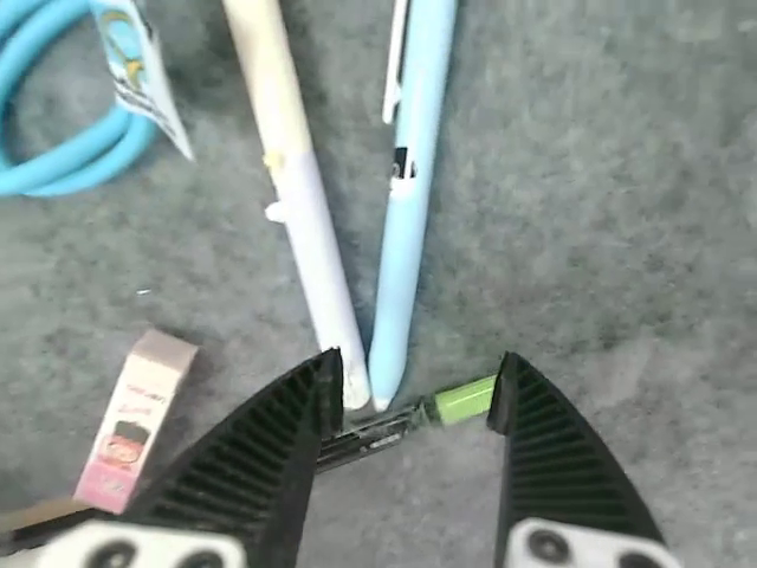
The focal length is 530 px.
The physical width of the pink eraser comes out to 1.6 centimetres.
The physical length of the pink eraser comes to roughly 5.9 centimetres.
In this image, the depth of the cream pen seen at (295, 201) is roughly 14.5 centimetres.
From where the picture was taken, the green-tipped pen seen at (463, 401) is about 16.9 centimetres away.
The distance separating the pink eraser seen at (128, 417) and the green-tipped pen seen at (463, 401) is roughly 10.0 centimetres.
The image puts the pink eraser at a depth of 15.6 centimetres.
